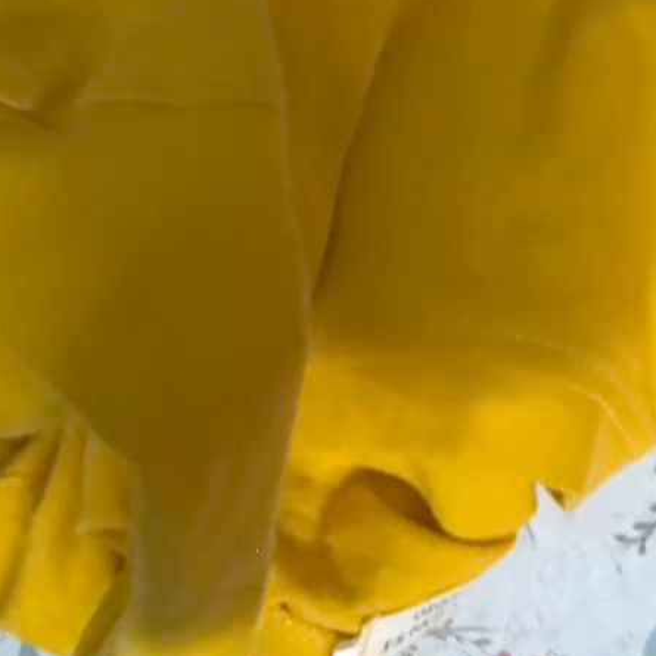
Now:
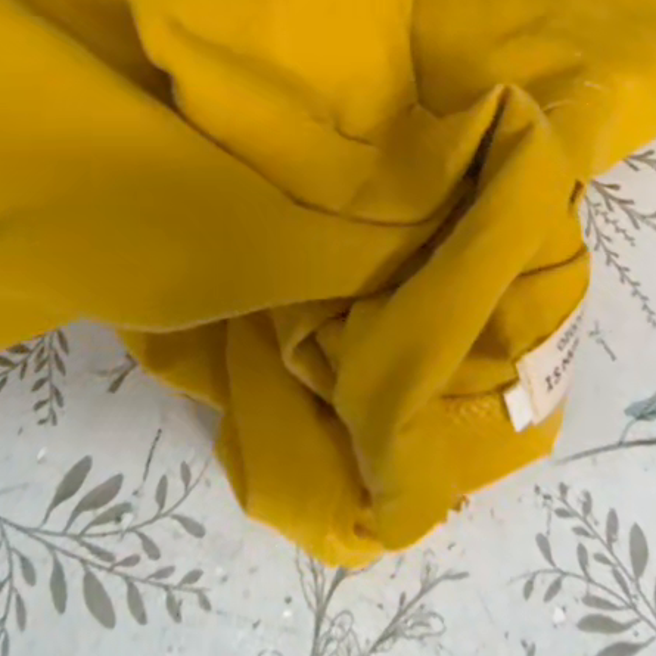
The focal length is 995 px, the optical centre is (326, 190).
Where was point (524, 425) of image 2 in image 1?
hidden
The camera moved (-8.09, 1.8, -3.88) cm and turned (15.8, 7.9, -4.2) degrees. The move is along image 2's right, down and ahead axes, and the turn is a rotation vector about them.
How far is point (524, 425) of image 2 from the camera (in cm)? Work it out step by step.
Same point in image 1: hidden, so can't triangulate
Estimated depth: about 22.2 cm
